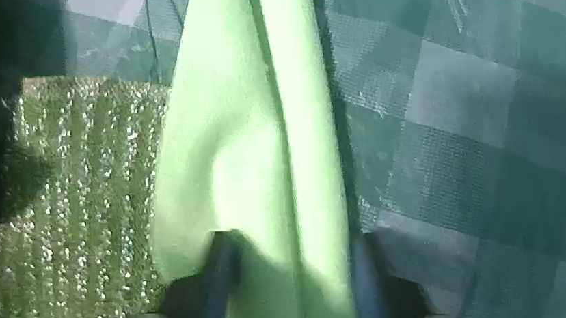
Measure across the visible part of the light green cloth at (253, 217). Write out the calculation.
True size ≈ 5.5 cm
Opposite edges: (152, 230), (344, 207)
Size in pixels = sqrt((344 - 152)^2 + (230 - 207)^2) = 193 px
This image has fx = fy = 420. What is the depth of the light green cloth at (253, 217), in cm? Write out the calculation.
Depth = focal length * true size / size in pixels = 420 * 5.5 / 193 = 12.0 cm
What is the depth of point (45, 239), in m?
0.113
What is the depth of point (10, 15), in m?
0.144
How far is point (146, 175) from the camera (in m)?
0.117
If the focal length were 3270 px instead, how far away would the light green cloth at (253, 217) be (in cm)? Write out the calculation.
Depth = focal length * true size / size in pixels = 3270 * 5.5 / 193 = 93.2 cm
